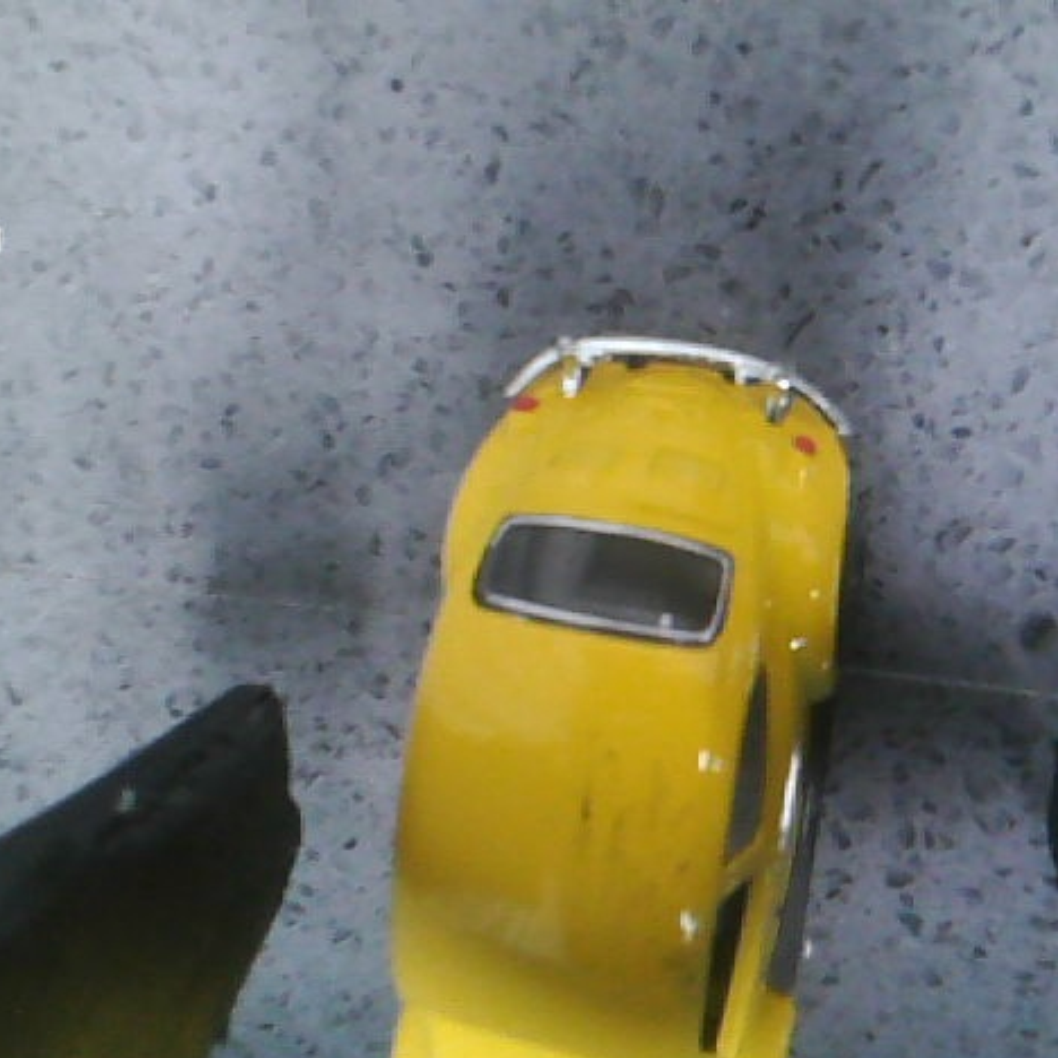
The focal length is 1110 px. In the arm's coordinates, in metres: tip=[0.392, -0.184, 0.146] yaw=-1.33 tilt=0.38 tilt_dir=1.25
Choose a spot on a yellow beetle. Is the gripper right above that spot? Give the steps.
Yellow beetle: pixel (618, 769)
Going straight down, the gripper lands at: (660, 814)
Offset right in the image ~ 0.001 m
Offset up in the image ~ 0.011 m
Image right, in the arm's axes = (cos(yaw), sin(yaw)) = (cos(-1.33), sin(-1.33)) = (0.238, -0.971)
Image up, in the arm's axes = (-sin(yaw), cos(yaw)) = (0.971, 0.238)
Move = offset right * image right + offset up * image up = 0.001 * (0.238, -0.971) + 0.011 * (0.971, 0.238) = (0.011, 0.002) m
Target = tip + move = (0.392, -0.184) + (0.011, 0.002) = (0.403, -0.182) m
Length of the move = sqrt(0.011**2 + 0.002**2) = 0.011 m
Lined up (within 0.02 m)? 0.011 < 0.02, so yes
